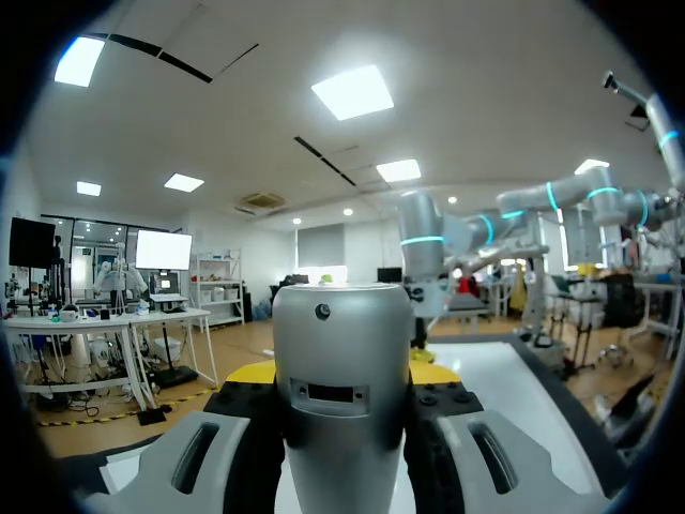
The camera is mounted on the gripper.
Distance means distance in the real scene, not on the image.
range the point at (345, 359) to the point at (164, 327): 2.47 m.
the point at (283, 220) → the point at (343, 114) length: 3.74 m.
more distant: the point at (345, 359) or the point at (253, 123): The point at (253, 123).
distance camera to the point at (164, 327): 1.64 m.
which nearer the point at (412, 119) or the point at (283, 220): The point at (412, 119).
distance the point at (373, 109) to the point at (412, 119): 0.52 m.
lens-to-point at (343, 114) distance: 1.86 m.
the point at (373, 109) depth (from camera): 1.81 m.
